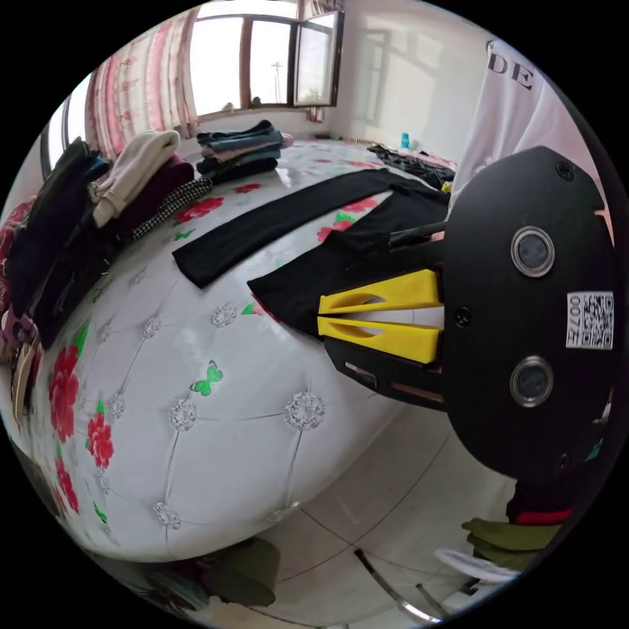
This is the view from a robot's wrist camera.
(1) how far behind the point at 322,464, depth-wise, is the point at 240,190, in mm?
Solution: about 360 mm
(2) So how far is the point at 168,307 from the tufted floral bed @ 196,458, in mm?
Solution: about 220 mm
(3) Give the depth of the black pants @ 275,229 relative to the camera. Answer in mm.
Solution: about 342 mm
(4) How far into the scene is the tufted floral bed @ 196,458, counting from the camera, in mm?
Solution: about 127 mm
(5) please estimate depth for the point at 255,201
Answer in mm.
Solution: about 440 mm
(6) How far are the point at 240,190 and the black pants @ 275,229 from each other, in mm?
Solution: about 341 mm
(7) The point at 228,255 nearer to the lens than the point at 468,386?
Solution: no
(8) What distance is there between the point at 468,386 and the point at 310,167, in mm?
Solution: about 937 mm
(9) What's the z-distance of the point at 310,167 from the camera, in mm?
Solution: about 681 mm
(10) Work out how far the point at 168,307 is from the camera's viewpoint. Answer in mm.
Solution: about 234 mm
